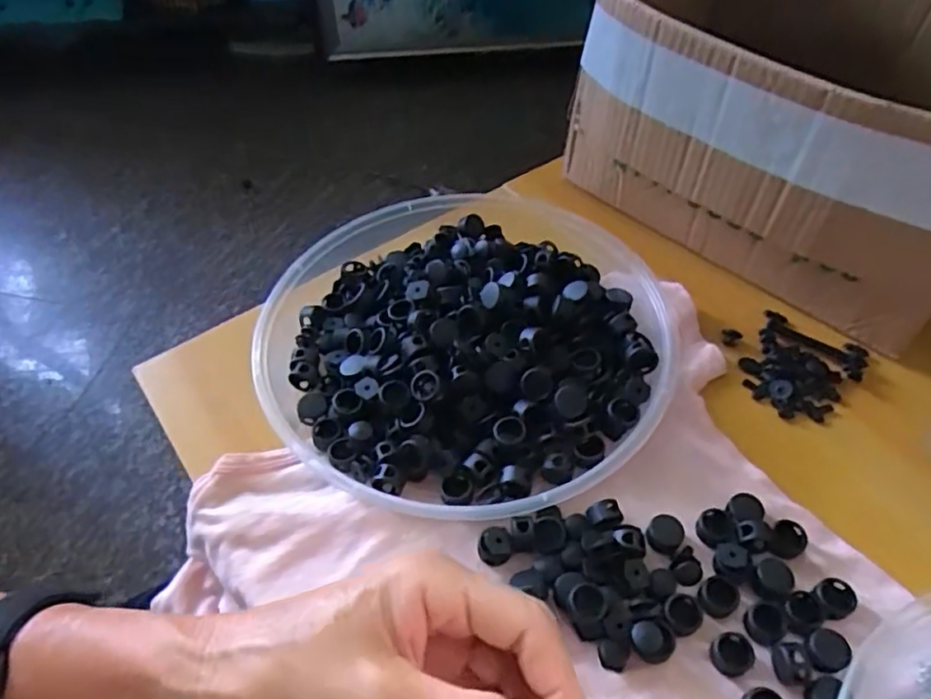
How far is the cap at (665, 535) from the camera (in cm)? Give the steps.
Edges: (675, 517), (655, 551)
True size ≈ 2.0 cm
Apparent size = √((675 - 655)² + (551 - 517)²) = 39 px
Focal length ≈ 640 px
Distance from the camera = focal length · true size / apparent size = 640 · 2.0 / 39 = 32.8 cm
